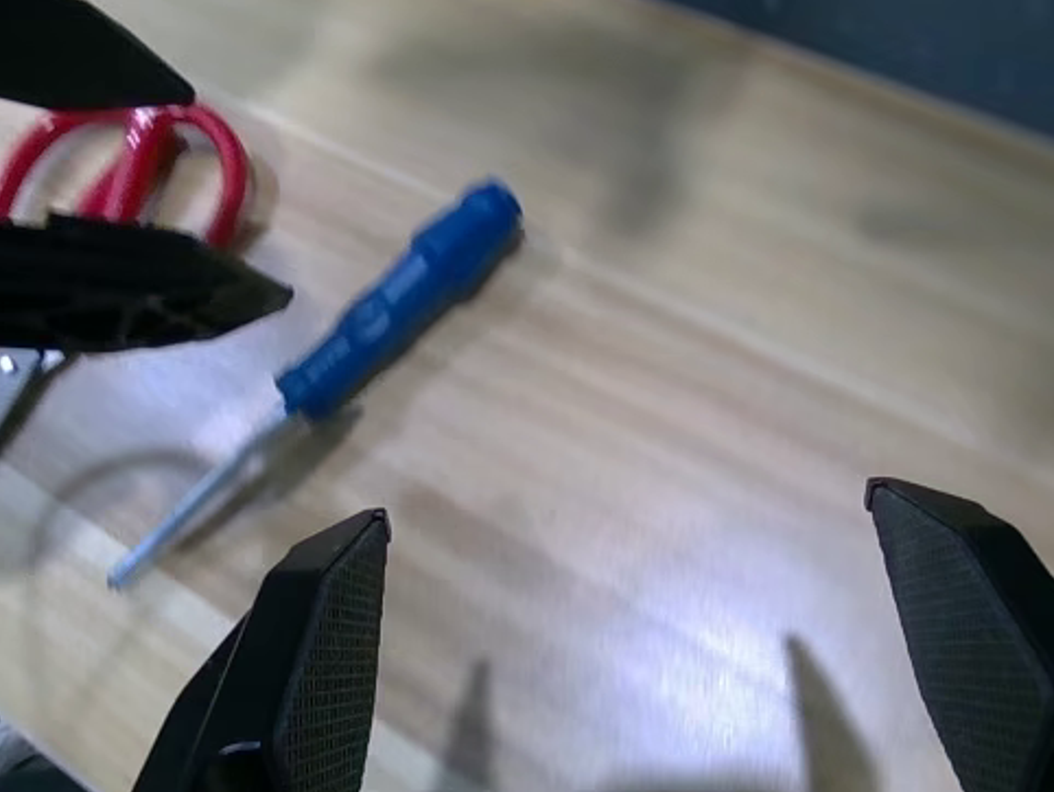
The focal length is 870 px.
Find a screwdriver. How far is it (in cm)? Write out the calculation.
Pixel: (451, 254)
Opposite edges: (119, 587), (510, 195)
Span in the image = sqrt((510 - 119)^2 + (587 - 195)^2) = 554 px
True span: about 13.7 cm
Depth = focal length * true span / span in the image = 870 * 13.7 / 554 = 21.5 cm
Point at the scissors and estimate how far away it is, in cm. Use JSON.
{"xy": [125, 184], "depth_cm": 24.6}
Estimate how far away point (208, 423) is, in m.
0.223
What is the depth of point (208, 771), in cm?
7.5
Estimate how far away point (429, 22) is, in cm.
26.5
